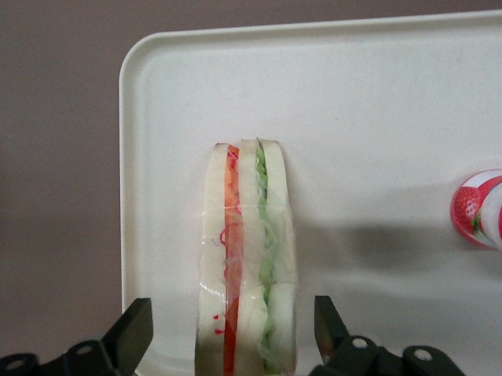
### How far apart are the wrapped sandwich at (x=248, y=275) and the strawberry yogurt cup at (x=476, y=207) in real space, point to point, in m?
0.128

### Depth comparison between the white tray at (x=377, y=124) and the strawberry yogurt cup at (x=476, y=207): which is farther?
white tray

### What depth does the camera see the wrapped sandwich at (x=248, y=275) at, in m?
0.129

